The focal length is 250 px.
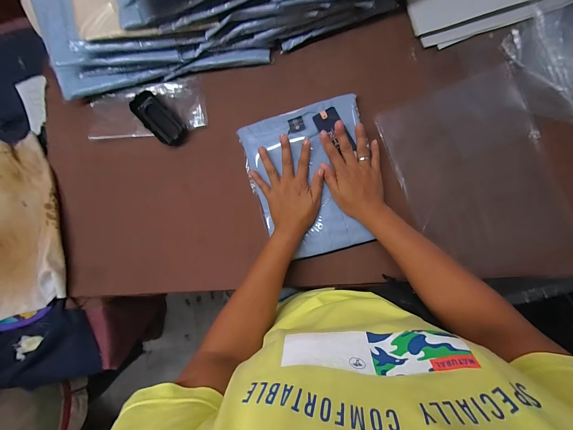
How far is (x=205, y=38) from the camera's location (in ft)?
1.381

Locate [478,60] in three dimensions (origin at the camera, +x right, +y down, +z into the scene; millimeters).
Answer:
(331, -266, 432)

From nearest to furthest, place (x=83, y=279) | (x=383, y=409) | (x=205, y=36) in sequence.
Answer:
1. (x=383, y=409)
2. (x=205, y=36)
3. (x=83, y=279)

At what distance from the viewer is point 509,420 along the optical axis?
157mm

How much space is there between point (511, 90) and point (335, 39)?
1.035ft

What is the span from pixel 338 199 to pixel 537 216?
0.334m

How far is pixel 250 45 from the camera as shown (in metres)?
0.446

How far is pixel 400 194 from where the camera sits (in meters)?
0.452

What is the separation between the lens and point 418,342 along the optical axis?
21.6 centimetres

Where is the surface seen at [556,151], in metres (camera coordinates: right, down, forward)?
(0.545, -0.128, 0.506)

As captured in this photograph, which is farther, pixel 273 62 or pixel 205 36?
pixel 273 62

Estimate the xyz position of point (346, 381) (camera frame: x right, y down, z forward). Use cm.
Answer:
(4.5, 12.6, 18.9)

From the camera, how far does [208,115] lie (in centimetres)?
49.2

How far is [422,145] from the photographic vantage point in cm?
44.7

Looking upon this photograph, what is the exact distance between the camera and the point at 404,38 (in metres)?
0.445

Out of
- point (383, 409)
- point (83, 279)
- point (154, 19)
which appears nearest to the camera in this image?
point (383, 409)

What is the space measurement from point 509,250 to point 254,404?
1.570 feet

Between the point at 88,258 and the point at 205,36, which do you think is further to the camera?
the point at 88,258

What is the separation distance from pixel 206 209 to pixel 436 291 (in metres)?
0.410

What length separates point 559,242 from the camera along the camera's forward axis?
411mm

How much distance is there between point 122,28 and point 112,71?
0.127 meters

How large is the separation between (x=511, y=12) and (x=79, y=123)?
845 millimetres

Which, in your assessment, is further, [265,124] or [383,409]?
[265,124]
